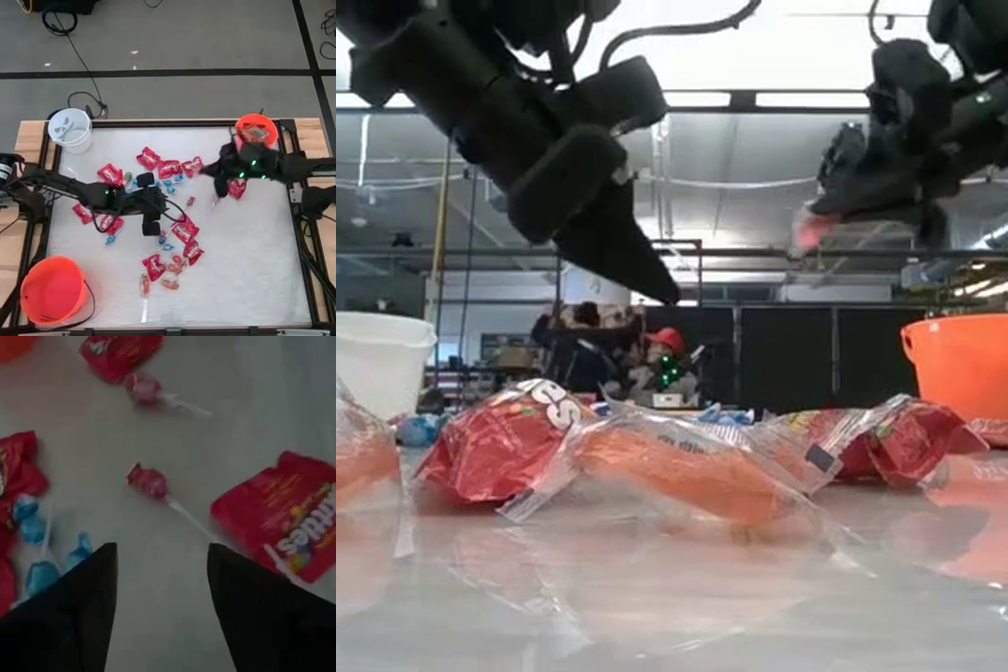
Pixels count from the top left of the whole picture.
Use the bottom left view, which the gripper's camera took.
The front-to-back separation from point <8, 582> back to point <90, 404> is 8.0 centimeters.
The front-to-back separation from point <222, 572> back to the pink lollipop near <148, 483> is 12.8 centimeters.
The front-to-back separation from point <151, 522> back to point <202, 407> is 4.0 centimeters.
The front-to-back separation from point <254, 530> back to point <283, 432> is 4.2 centimeters.
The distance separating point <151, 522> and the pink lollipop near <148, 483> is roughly 2.9 centimeters.
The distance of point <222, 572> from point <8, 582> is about 18.1 centimeters.
